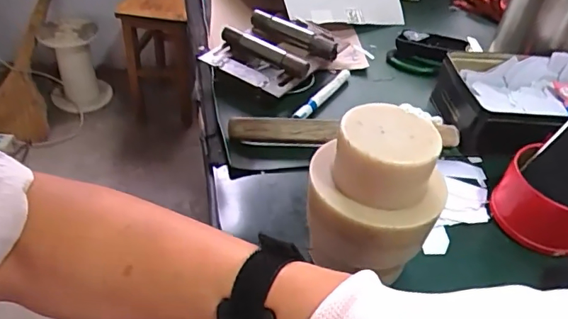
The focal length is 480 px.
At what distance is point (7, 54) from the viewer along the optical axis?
6.160 ft

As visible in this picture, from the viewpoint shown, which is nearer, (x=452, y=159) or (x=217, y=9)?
(x=452, y=159)

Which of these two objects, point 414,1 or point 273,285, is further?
point 414,1

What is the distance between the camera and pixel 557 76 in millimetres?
690

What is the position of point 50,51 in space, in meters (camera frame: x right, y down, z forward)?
(-0.980, -0.454, 2.028)

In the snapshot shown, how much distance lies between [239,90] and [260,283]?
1.388ft

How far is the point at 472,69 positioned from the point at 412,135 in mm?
352

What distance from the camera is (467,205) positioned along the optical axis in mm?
534

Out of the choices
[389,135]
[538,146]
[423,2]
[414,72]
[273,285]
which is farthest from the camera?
[423,2]

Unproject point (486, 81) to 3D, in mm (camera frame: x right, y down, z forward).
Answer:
(285, -109, 681)

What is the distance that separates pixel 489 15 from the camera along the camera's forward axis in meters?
0.96

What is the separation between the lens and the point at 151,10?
173.7cm

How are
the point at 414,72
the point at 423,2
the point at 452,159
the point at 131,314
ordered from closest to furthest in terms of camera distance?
the point at 131,314, the point at 452,159, the point at 414,72, the point at 423,2

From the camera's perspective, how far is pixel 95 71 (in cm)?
208.4

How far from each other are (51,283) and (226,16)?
829 millimetres

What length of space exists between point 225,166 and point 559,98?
48.0 centimetres

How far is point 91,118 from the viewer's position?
1979mm

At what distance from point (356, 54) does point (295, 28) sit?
0.387 feet

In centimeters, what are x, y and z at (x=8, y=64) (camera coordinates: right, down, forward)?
(-105.0, -36.4, 184.4)

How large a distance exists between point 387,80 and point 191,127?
1.15 metres

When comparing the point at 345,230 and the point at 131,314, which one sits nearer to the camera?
the point at 131,314

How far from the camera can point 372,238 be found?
1.233 ft

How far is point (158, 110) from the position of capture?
1799 mm
